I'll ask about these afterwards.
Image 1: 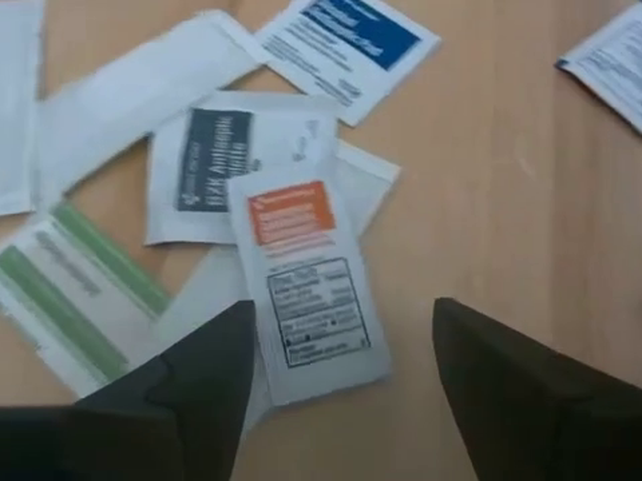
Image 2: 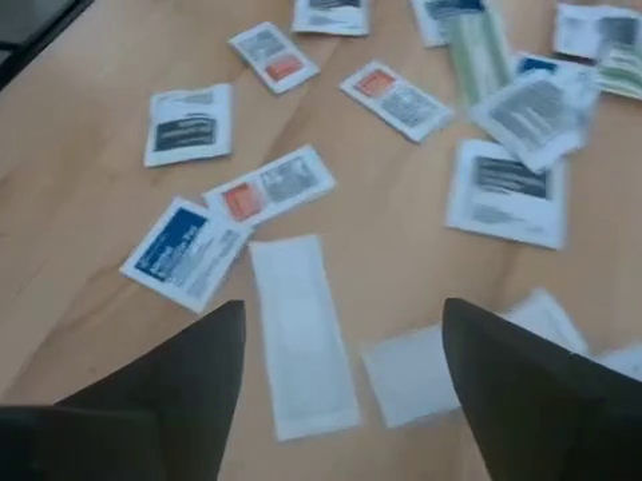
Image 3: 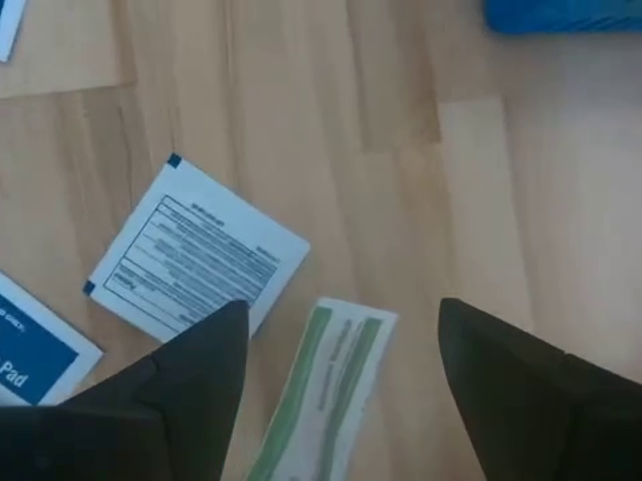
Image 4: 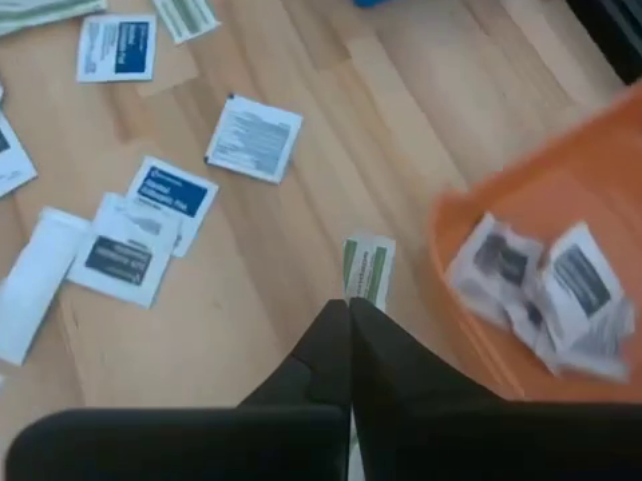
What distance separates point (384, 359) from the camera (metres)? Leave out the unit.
0.073

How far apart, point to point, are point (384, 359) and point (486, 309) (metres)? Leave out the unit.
0.191

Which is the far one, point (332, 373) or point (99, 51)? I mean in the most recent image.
point (99, 51)

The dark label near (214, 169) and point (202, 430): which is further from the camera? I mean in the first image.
dark label near (214, 169)

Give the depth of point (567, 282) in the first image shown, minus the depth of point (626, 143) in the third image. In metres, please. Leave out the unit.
-0.028

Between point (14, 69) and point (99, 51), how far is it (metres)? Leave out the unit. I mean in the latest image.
0.057

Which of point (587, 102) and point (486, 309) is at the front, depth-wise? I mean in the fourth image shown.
point (486, 309)

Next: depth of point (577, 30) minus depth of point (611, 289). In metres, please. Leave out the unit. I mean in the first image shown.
0.034

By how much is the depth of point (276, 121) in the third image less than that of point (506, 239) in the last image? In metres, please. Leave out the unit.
0.121

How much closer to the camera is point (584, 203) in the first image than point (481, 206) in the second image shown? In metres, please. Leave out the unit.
0.082

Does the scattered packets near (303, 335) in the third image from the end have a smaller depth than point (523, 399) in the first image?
No.

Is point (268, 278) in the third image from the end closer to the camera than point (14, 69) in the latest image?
Yes.

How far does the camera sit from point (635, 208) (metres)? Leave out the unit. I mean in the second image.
0.210

